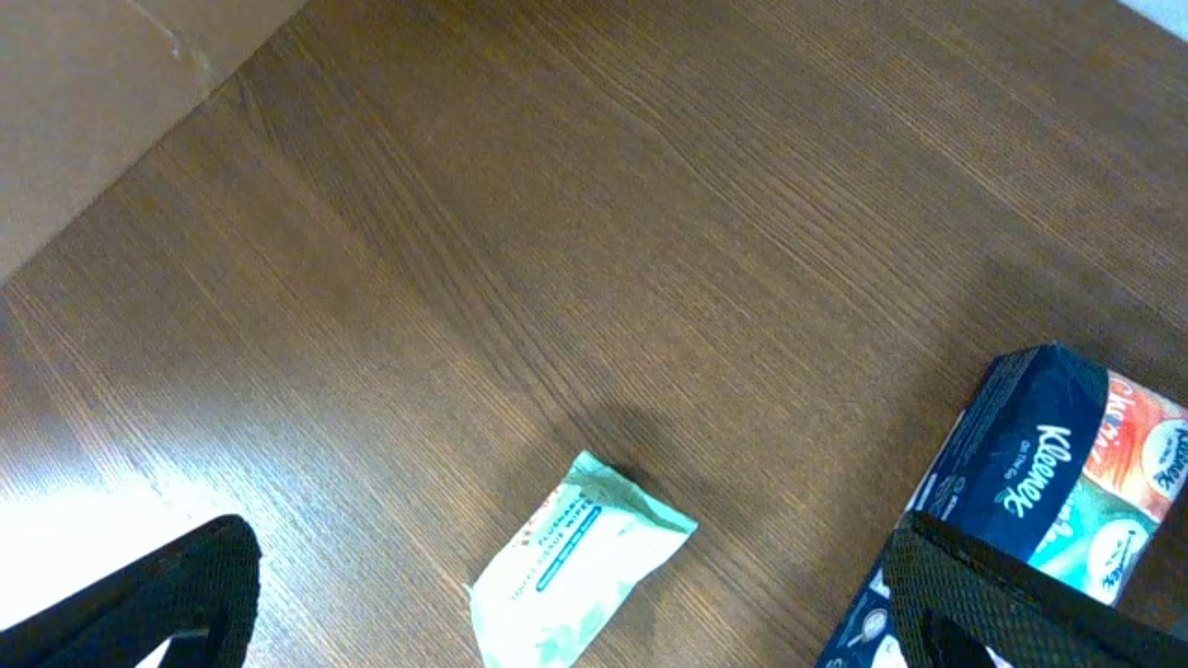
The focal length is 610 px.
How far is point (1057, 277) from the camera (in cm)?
33.3
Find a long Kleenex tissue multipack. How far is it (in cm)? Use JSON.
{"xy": [1053, 479], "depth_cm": 25.8}
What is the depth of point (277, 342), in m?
0.379
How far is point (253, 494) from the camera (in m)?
0.361
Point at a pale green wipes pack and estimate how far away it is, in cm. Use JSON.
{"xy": [600, 535], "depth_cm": 28.9}
